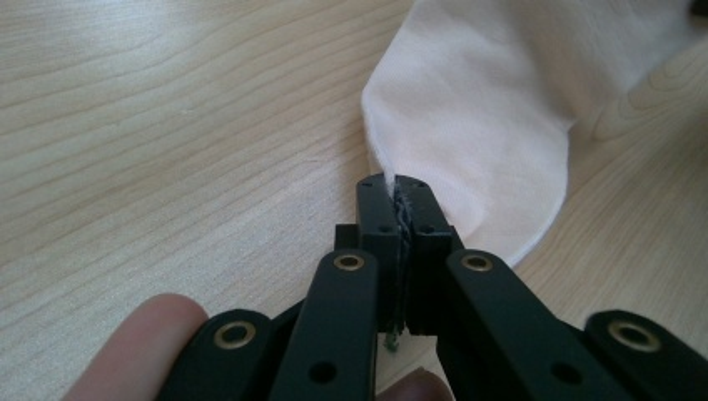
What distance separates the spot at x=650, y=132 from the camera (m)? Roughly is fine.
Maybe 0.18 m.
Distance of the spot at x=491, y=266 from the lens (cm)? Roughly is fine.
It's 7 cm away.
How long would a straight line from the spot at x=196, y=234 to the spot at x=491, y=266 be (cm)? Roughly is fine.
I'd say 8 cm.
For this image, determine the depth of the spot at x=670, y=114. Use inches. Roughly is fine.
Depth: 8 in.
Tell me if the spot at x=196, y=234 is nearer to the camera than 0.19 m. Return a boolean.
true
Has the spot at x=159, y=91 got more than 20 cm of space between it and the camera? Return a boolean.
false
